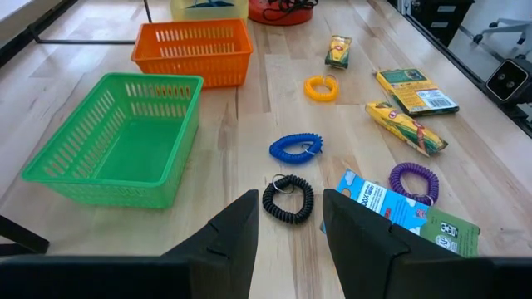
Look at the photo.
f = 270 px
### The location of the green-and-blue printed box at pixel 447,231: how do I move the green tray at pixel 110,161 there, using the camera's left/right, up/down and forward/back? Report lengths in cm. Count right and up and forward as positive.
[31.3, -5.4, -7.0]

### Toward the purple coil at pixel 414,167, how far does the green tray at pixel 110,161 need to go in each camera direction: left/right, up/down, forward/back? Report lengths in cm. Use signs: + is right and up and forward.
[32.6, -0.6, 0.2]

